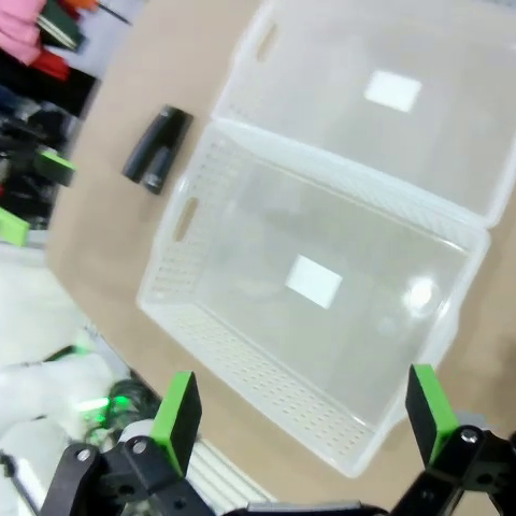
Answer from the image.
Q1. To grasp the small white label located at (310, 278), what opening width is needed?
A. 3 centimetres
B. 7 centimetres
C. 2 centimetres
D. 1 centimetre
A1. A.

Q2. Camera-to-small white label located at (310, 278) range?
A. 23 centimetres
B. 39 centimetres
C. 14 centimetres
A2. B.

